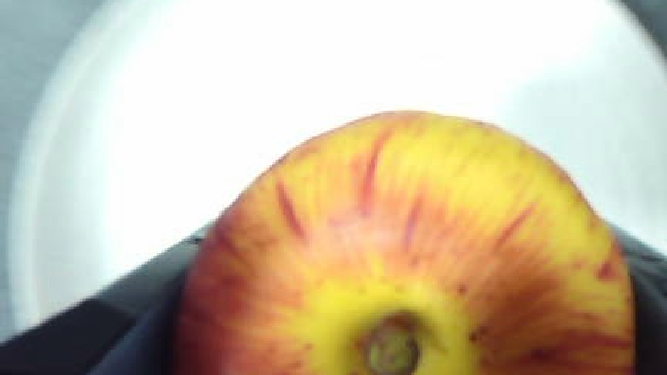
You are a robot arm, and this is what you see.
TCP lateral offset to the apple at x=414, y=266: right 1 mm
